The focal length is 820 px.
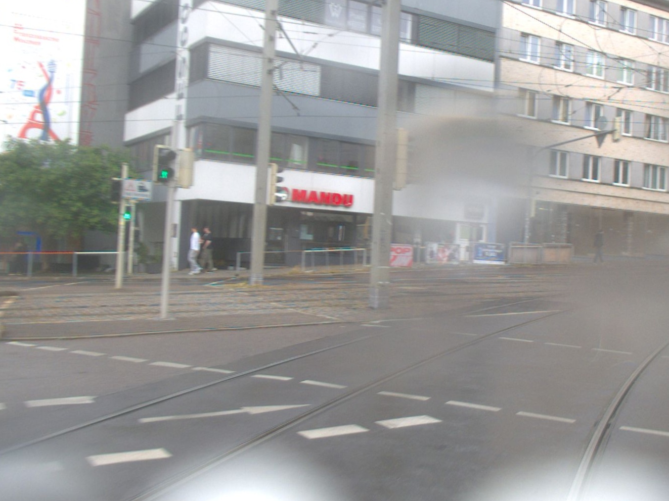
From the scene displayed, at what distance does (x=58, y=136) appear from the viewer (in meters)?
43.0

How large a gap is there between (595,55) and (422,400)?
133ft

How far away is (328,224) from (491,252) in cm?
752

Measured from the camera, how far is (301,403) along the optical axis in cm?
740

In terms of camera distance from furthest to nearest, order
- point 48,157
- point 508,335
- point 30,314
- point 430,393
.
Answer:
point 48,157 → point 30,314 → point 508,335 → point 430,393

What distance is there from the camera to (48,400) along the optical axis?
7.43m

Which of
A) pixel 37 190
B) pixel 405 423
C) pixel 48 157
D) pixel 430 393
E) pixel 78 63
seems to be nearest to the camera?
pixel 405 423

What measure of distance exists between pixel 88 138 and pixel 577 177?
86.6 feet

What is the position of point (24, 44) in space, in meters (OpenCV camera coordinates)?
(-15.68, -9.94, 42.17)

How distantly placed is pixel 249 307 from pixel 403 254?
1888 centimetres

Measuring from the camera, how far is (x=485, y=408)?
7180 mm

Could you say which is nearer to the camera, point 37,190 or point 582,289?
point 582,289

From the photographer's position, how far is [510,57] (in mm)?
40830

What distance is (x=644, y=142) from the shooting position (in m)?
45.8

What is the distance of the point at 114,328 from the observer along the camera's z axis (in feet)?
41.1

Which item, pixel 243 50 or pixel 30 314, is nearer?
pixel 30 314

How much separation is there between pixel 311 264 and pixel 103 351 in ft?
88.6

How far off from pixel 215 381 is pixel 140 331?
3.92 m

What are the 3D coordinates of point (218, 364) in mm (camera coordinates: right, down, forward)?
(-1309, 1239, 9414)

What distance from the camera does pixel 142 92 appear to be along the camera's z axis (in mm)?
41254

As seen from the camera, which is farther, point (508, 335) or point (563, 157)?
point (563, 157)

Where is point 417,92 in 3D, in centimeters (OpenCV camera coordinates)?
(394, -715, 3845)

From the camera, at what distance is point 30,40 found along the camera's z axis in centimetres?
4231
